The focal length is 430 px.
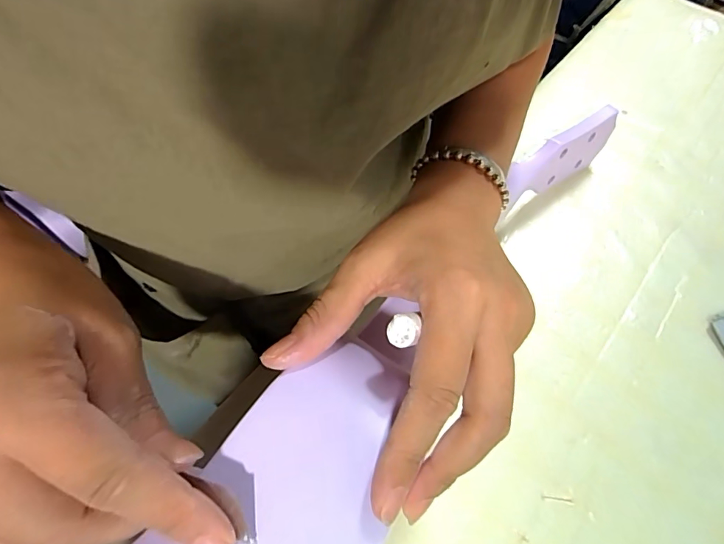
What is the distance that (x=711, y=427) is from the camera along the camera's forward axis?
283 millimetres

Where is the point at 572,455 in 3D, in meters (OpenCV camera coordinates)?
(0.150, 0.129, 0.286)

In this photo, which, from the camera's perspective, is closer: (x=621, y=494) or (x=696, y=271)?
(x=621, y=494)

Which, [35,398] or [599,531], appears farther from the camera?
[599,531]

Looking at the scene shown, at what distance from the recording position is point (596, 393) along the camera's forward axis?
11.99 inches

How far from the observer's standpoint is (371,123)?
0.490ft

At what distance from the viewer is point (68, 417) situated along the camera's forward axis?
133 millimetres

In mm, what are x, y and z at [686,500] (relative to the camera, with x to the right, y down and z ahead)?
(219, 154, 263)

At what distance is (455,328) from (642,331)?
26.4 cm

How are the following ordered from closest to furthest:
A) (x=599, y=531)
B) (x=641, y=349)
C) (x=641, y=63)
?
1. (x=599, y=531)
2. (x=641, y=349)
3. (x=641, y=63)

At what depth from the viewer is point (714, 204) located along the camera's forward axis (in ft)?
1.25

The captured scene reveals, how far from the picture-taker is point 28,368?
134mm

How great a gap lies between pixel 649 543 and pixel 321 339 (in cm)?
26.3

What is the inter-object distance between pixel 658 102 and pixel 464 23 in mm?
471

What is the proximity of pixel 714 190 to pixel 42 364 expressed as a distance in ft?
1.70

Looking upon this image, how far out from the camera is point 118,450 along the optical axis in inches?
5.39

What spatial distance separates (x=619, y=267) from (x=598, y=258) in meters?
0.02

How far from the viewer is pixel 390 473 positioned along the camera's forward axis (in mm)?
139

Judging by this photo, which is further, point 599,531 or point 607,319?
point 607,319

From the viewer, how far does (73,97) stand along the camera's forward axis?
13.0 centimetres

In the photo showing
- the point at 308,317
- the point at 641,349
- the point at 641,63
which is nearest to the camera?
the point at 308,317

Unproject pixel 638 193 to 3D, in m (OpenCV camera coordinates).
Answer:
(0.274, -0.078, 0.391)

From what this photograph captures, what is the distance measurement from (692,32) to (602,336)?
48.5 centimetres
